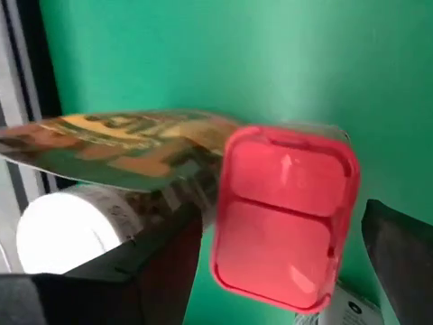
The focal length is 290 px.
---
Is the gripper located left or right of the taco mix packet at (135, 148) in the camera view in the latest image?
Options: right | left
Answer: right
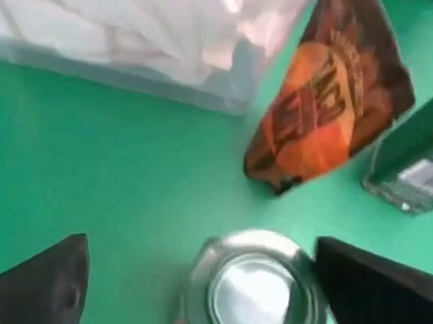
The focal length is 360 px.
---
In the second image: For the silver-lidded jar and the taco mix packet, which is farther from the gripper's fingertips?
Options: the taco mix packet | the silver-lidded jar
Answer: the taco mix packet
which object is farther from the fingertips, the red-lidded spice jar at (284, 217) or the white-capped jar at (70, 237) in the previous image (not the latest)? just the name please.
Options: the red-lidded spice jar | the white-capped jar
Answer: the white-capped jar
